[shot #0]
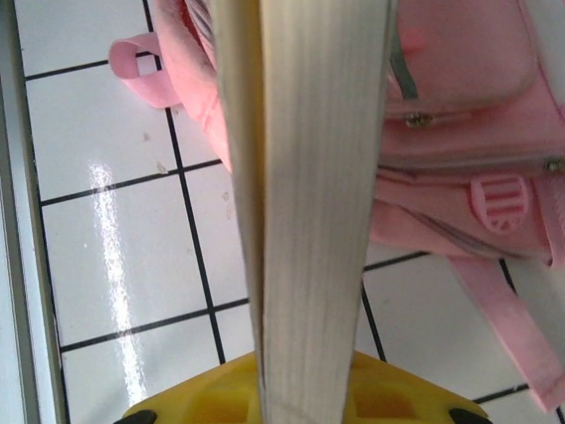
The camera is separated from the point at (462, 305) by 10 inches.
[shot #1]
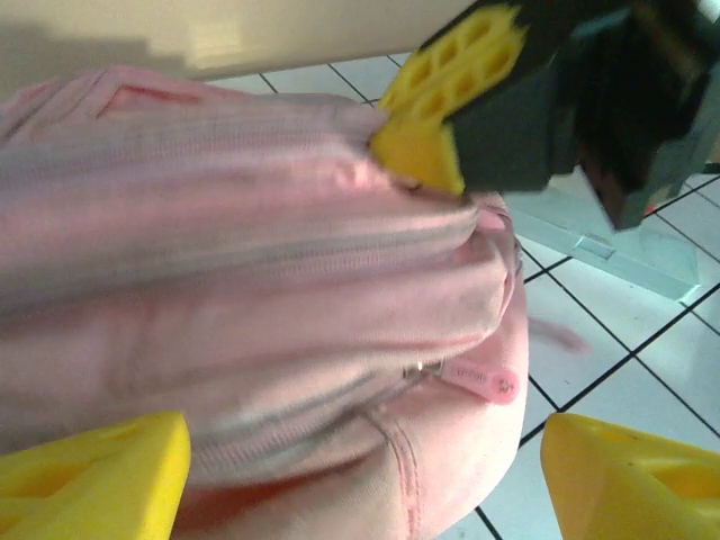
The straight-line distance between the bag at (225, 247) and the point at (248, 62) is 20 inches.
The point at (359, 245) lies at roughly 6 inches from the camera.
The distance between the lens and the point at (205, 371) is 5 inches.
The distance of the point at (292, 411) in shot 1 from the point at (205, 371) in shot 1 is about 1 inch.
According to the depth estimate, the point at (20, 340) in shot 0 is 10 inches from the camera.
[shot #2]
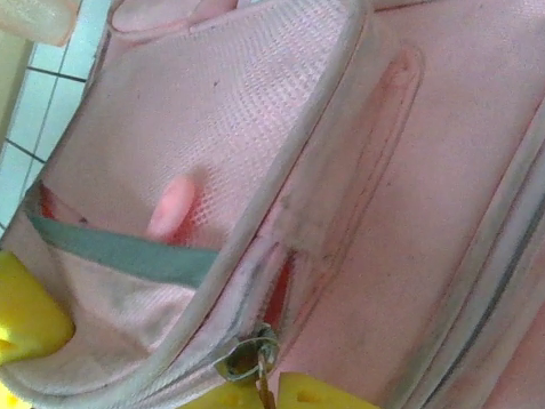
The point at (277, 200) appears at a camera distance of 4 inches.
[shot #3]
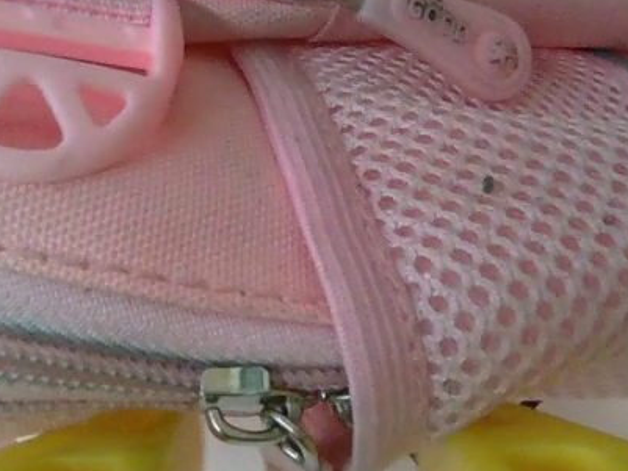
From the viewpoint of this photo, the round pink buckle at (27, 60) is 3 inches away.
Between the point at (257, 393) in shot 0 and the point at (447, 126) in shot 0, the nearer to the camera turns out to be the point at (257, 393) in shot 0.
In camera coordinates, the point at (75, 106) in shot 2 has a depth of 19 inches.
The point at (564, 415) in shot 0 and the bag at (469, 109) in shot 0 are 8 inches apart.
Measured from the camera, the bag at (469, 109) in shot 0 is 9 inches away.
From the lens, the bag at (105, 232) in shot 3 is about 3 inches away.
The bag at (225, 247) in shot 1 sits 6 inches from the camera.
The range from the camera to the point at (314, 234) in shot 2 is 4 inches.
